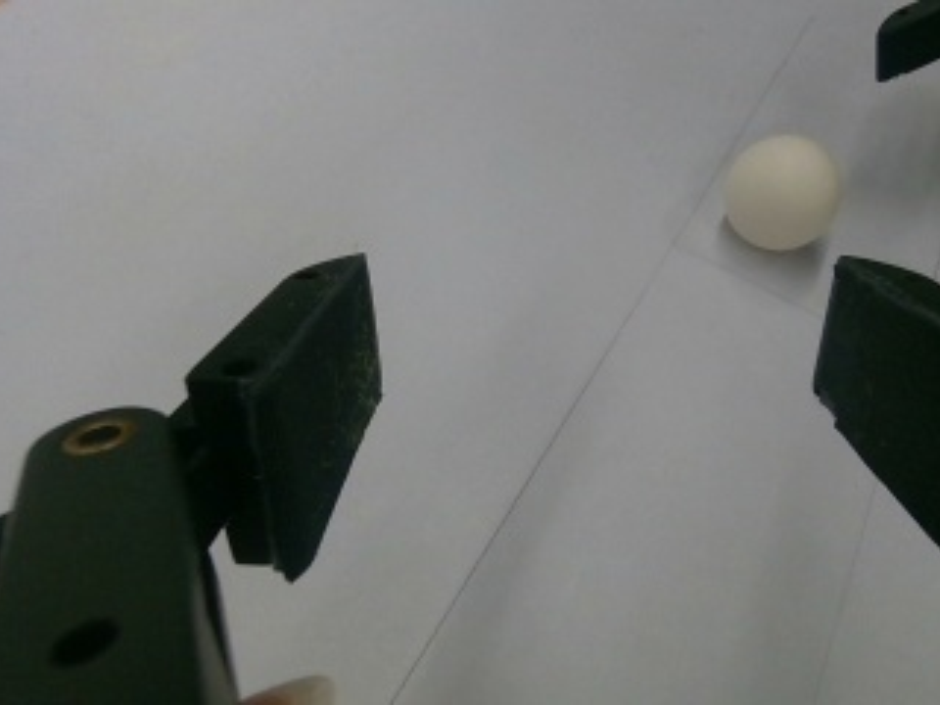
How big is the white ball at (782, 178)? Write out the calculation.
True size ≈ 3.8 cm
Opposite edges: (782, 136), (782, 248)
Size in pixels = 248 − 136 = 112 px
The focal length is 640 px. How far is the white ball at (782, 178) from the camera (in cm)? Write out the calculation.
Depth = focal length × true size ÷ size in pixels = 640 × 3.8 ÷ 112 = 21.7 cm
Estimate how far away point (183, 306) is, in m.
0.202
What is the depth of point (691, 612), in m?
0.168
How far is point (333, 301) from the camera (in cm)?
9.2
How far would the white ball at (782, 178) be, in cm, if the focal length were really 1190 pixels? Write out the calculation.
Depth = focal length × true size ÷ size in pixels = 1190 × 3.8 ÷ 112 = 40.4 cm
